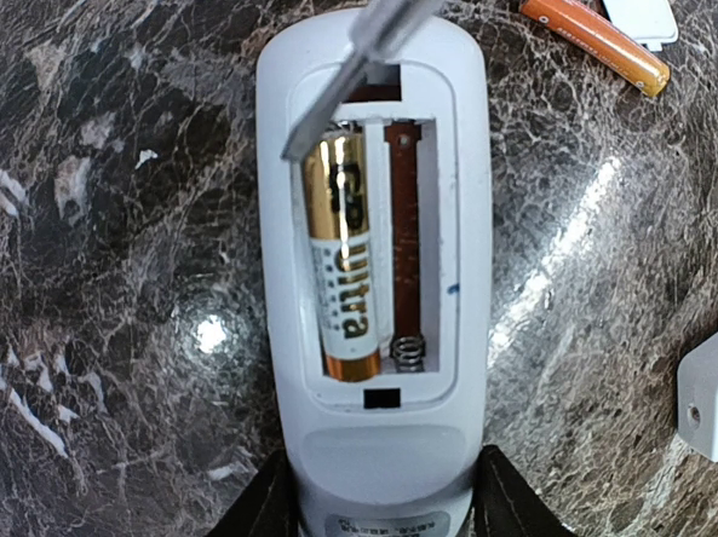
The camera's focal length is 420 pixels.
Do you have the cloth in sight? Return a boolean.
False
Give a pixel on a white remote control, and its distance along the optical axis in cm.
(375,439), 7 cm
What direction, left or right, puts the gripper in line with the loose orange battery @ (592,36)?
The loose orange battery @ (592,36) lies to the gripper's right.
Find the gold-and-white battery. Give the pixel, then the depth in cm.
(342,272), 7 cm
